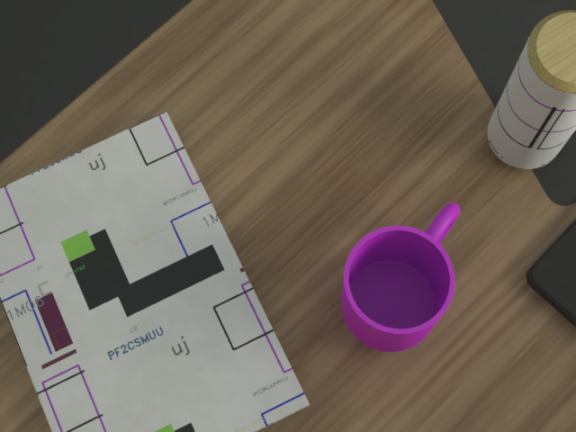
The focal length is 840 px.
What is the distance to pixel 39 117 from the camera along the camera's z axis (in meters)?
1.539

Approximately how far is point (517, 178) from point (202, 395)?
266mm

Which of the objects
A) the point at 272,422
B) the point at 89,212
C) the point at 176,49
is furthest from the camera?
the point at 176,49

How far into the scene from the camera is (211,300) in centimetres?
57.0

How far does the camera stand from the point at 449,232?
589mm

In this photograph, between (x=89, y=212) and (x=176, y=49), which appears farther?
(x=176, y=49)

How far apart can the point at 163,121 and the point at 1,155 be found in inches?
39.64

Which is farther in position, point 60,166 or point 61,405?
point 60,166

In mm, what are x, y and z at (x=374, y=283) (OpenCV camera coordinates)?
(59, 47, 576)

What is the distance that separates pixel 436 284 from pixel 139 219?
20.9cm

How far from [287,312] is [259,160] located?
113 mm

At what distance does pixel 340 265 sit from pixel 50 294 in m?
0.200

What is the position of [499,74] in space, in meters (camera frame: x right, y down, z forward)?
(0.156, -0.105, 0.622)

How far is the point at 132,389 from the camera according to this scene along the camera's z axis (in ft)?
1.821

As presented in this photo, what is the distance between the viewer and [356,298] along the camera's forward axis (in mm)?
574

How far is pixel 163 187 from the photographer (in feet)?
1.951

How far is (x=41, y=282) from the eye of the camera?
579mm

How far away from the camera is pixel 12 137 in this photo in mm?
1530

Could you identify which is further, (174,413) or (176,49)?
(176,49)

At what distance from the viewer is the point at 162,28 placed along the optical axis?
645 mm

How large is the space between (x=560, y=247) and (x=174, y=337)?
26.7 centimetres

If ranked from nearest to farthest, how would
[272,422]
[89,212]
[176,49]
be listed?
[272,422], [89,212], [176,49]

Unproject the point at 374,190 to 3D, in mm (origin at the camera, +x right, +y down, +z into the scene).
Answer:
(62, -18, 600)
